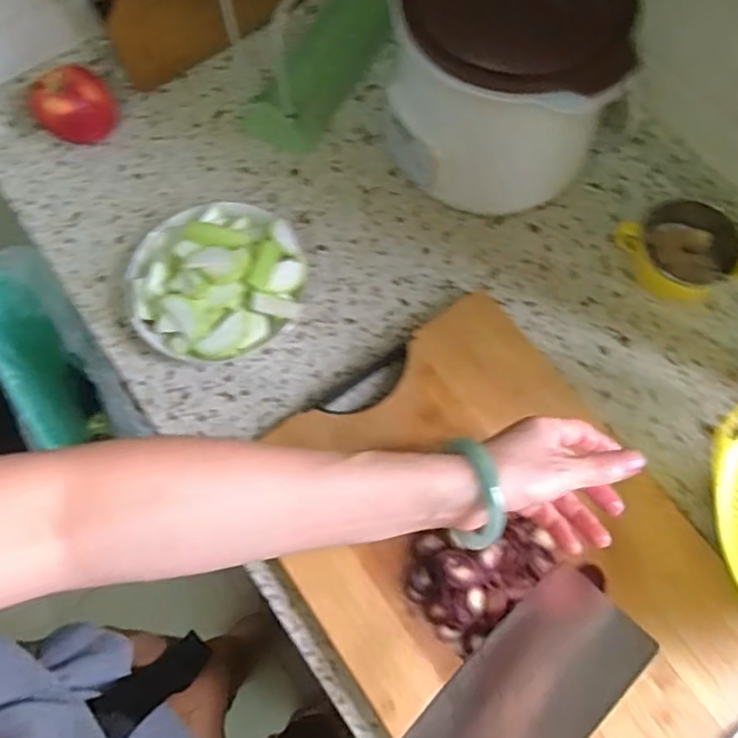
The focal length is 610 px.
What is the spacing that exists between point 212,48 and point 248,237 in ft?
1.04

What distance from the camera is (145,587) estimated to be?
1.19 metres

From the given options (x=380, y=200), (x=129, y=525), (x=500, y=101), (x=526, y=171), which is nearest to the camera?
(x=129, y=525)

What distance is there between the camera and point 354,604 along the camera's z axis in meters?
0.50

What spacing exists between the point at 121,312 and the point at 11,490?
1.138 feet

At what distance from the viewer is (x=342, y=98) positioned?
2.246 ft

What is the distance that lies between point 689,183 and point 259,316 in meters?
0.47

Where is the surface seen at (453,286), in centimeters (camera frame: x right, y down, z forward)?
(8.6, -8.4, 61.5)

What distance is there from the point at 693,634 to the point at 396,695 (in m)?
0.23

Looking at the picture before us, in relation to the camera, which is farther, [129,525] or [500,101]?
[500,101]

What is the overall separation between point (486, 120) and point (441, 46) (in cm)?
6.9

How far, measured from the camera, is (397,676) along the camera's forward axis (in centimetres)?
48.6

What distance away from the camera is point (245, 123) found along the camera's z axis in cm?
67.8

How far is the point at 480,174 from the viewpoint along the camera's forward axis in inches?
22.44

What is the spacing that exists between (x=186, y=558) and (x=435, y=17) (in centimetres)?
42.9

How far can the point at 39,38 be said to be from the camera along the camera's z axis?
2.101 ft

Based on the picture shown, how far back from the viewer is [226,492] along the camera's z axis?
335 mm

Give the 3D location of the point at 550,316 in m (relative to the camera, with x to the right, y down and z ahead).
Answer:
(0.182, -0.053, 0.602)

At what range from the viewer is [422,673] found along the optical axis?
48.6cm

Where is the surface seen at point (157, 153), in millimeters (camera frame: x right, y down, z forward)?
(-233, -239, 679)

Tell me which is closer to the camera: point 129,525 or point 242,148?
point 129,525

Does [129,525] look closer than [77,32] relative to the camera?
Yes

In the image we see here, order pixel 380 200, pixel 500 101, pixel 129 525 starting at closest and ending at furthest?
pixel 129 525 → pixel 500 101 → pixel 380 200
